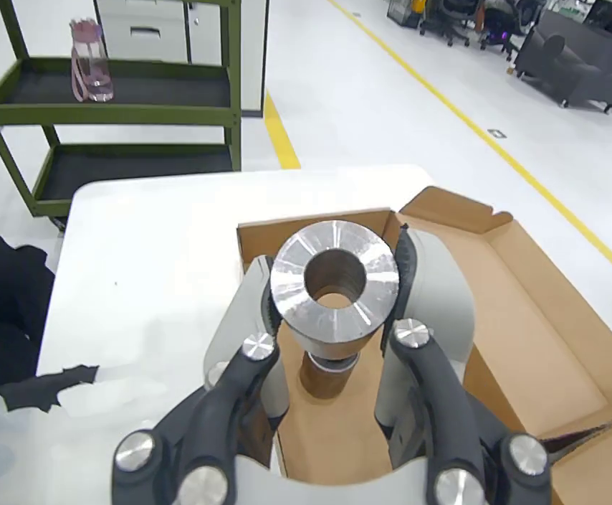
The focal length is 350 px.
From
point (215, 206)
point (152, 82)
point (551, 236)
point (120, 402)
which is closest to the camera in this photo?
point (120, 402)

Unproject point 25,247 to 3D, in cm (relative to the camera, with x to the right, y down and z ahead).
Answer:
(-49.8, -0.8, 63.9)

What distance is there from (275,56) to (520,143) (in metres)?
1.844

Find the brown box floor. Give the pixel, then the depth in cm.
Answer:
(330,445), 32.2 cm

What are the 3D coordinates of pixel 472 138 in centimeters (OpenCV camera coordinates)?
(102.2, -71.5, 202.6)

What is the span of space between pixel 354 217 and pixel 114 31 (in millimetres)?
1686

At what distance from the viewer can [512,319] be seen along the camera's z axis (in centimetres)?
39.3

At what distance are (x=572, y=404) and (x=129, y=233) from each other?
58.5 cm

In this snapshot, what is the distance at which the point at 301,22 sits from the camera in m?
3.194

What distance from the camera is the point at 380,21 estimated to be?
3.621m

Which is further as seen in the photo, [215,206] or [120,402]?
[215,206]

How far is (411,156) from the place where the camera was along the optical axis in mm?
1807

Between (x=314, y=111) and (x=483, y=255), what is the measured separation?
1.777 m

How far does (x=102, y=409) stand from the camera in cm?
33.6

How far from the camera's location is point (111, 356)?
0.374 m

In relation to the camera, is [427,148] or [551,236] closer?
[551,236]

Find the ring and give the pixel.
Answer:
(335,287)

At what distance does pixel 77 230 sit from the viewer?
19.12 inches

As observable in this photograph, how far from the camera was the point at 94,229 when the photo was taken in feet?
1.606
